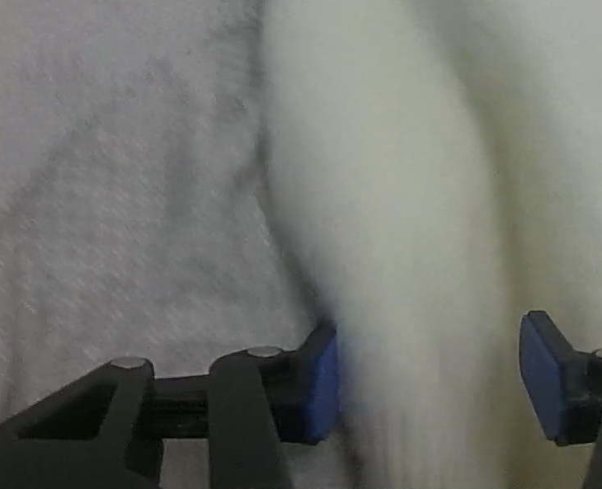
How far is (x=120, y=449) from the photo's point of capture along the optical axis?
8.2 cm

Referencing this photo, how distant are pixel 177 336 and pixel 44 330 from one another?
39 mm

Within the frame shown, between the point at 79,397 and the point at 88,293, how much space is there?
0.077m

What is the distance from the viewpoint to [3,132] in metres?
0.177

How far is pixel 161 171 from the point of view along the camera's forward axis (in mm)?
187

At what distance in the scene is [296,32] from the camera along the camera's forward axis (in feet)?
0.640

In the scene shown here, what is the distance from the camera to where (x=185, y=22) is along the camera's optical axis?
0.208 m

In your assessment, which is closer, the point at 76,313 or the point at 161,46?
the point at 76,313

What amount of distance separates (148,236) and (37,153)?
4.5 cm

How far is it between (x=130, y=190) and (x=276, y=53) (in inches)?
2.53

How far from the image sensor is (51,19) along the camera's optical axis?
197mm

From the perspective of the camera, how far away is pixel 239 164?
19.2cm

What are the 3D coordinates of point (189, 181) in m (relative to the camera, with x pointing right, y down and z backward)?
(-0.035, -0.019, -0.188)

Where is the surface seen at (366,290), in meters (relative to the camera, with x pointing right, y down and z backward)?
(0.017, 0.012, -0.162)

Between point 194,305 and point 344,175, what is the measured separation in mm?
58

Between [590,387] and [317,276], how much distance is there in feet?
0.284

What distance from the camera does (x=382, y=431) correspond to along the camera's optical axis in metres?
0.150

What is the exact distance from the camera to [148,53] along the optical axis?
20.0 centimetres

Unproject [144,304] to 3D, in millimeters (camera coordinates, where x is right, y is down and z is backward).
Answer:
(-45, 17, -171)

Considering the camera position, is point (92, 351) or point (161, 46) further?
point (161, 46)
